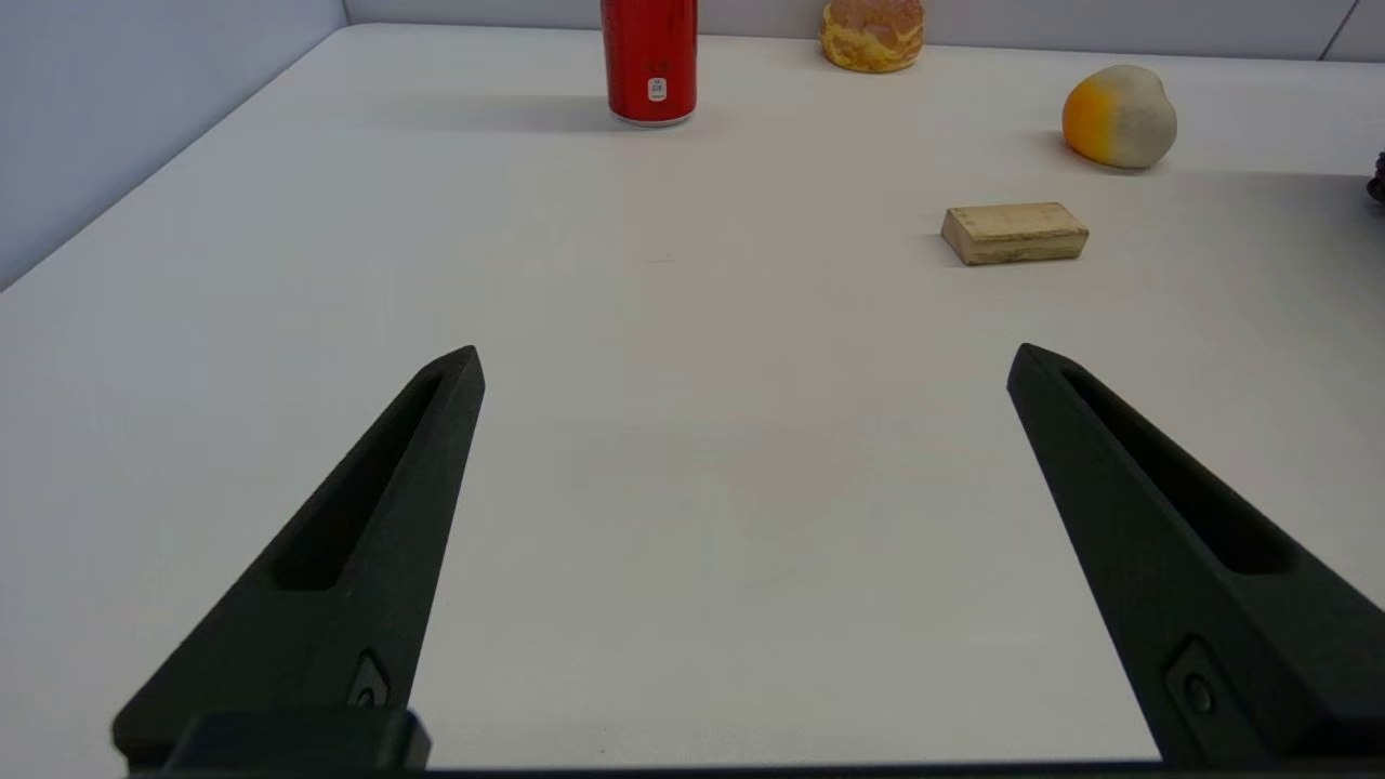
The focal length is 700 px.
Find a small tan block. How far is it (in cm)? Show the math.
Position in the image: (1026, 230)
Opposite edges: (944, 237), (1086, 229)
Apparent size = sqrt((1086 - 944)^2 + (237 - 229)^2) = 142 px
Physical size ≈ 6.7 cm
Distance from the camera = focal length * physical size / apparent size = 700 * 6.7 / 142 = 33.0 cm
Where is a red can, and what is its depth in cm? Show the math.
Position in the image: (651, 98)
Opposite edges: (606, 63), (695, 63)
Apparent size = 695 - 606 = 89 px
Physical size ≈ 5.4 cm
Distance from the camera = focal length * physical size / apparent size = 700 * 5.4 / 89 = 42.5 cm
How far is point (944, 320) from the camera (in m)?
0.30
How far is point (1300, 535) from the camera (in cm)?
22.3
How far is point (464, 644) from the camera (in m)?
0.19
